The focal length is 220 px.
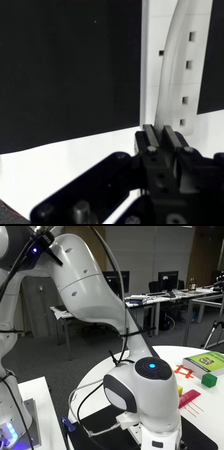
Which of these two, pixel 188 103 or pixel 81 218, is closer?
pixel 81 218

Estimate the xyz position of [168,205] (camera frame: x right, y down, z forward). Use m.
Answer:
(0.021, 0.034, 0.079)

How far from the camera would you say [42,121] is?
21.2 cm

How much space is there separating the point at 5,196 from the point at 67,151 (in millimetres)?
88

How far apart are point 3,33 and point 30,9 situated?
29 millimetres

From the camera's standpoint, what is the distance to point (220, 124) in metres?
0.25

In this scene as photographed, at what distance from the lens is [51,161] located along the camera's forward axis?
23.4cm

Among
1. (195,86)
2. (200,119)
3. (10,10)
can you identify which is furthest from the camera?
(200,119)

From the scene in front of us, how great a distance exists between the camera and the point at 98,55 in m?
0.19

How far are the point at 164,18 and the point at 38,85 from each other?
119 mm

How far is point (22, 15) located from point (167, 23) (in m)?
0.11

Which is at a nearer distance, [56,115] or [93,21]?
[93,21]

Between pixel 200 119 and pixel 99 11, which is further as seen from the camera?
pixel 200 119

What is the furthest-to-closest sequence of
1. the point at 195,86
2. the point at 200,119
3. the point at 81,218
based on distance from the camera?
the point at 200,119, the point at 195,86, the point at 81,218

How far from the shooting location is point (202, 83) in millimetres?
219

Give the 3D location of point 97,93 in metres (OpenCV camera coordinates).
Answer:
(-0.013, -0.018, 0.208)

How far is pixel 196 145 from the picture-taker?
0.836 ft

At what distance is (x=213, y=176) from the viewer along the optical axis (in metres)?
0.10

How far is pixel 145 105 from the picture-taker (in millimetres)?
195

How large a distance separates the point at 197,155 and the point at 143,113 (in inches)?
3.58

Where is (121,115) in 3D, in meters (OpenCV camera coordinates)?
(0.010, 0.004, 0.222)

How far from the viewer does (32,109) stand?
205 mm
